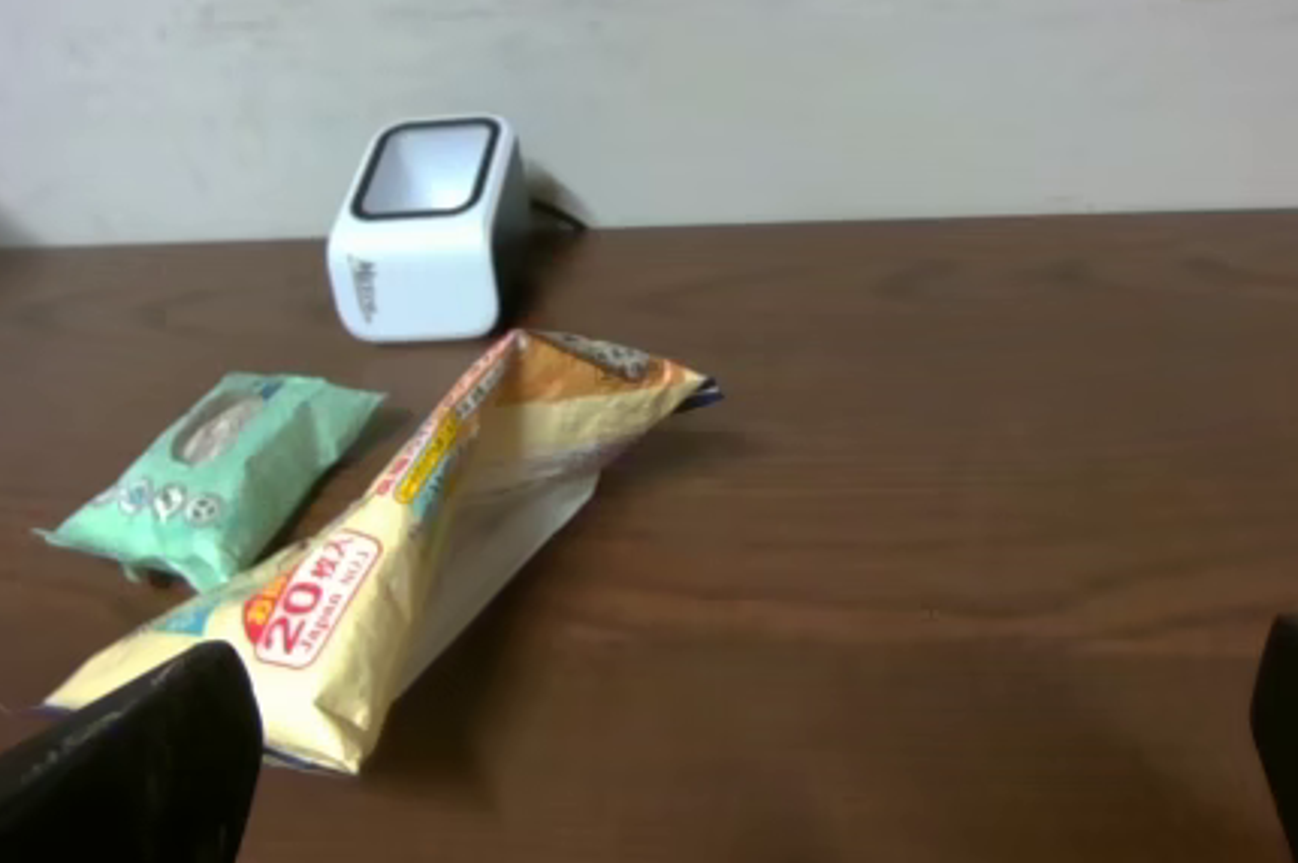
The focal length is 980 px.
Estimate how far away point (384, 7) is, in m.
0.582
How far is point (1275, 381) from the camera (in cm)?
42.1
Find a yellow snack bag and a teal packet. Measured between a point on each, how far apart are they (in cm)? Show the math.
Yellow snack bag: at (354, 608), depth ≈ 24.8 cm
Teal packet: at (206, 496), depth ≈ 36.0 cm
Gap in the image plane ≈ 10.0 cm
Depth gap = 36.0 − 24.8 = 11.2 cm
Total distance = √(gap in the image plane² + depth gap²) = √(10.0² + 11.2²) = 15.0 cm
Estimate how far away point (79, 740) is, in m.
0.072
